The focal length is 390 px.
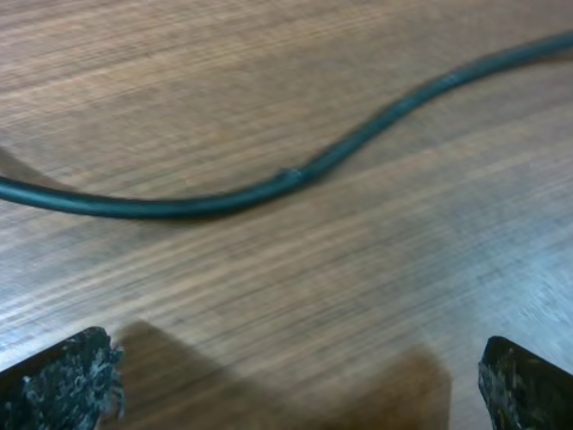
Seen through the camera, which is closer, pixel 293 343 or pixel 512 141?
pixel 293 343

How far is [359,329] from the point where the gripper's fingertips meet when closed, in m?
0.022

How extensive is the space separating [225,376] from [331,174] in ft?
0.219

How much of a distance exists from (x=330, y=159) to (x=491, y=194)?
0.180ft

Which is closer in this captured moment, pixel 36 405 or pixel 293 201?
pixel 36 405

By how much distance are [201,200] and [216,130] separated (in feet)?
0.082

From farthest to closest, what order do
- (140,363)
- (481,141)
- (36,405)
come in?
1. (481,141)
2. (140,363)
3. (36,405)

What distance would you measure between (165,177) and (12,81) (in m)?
0.061

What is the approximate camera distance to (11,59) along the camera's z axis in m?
0.131

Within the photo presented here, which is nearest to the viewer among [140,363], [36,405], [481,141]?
[36,405]

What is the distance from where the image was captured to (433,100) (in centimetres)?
13.7

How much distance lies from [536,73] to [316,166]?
97 mm

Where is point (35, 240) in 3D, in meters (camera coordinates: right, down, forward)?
(-0.071, 0.007, 0.111)

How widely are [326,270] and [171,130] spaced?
0.217 ft

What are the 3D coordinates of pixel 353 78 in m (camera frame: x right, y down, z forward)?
(0.024, -0.049, 0.137)

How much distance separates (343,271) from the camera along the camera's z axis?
113 mm

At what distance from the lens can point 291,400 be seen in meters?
0.101

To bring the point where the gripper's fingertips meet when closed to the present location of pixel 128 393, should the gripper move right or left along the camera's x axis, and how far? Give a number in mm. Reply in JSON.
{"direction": "left", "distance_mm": 43}

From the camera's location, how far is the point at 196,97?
0.130 meters

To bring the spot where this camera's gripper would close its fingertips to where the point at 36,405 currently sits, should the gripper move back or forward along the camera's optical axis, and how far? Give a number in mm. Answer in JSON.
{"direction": "back", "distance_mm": 24}

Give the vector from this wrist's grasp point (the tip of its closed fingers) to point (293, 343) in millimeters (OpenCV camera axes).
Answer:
(-1, 1, 10)

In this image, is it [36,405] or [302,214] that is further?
[302,214]

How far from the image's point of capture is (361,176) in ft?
0.408

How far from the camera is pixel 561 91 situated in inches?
5.59

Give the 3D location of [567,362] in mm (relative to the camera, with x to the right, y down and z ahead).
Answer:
(82, 43, 108)

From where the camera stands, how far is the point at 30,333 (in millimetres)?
102

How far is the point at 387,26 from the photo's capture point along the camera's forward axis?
147 millimetres
